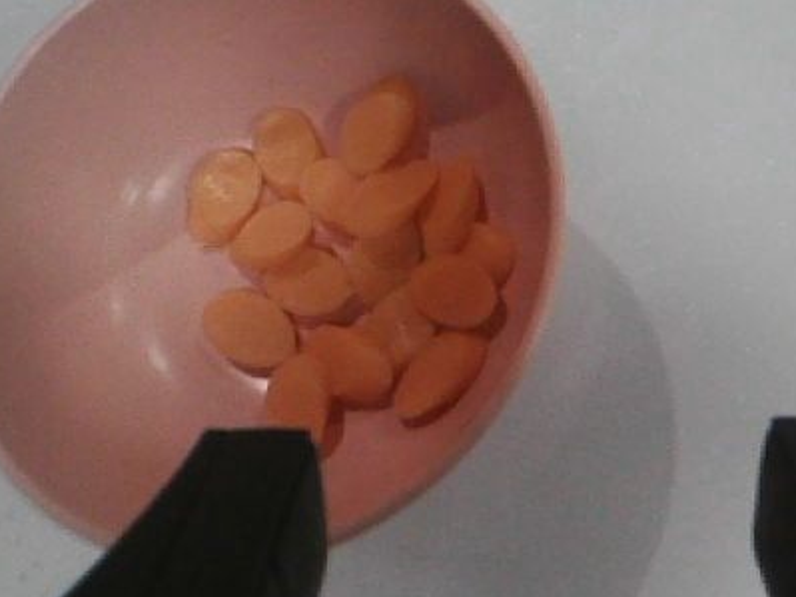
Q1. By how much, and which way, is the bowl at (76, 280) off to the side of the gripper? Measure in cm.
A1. left by 10.3 cm

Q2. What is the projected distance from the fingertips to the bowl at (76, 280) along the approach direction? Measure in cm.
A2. approximately 10.6 cm

